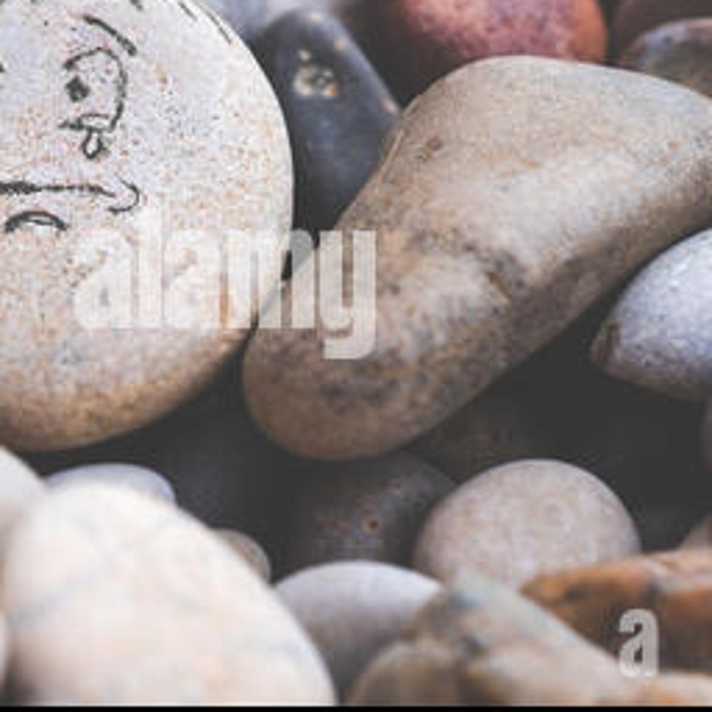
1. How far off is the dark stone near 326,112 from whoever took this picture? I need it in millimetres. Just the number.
241
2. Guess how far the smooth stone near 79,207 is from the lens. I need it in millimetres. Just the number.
215
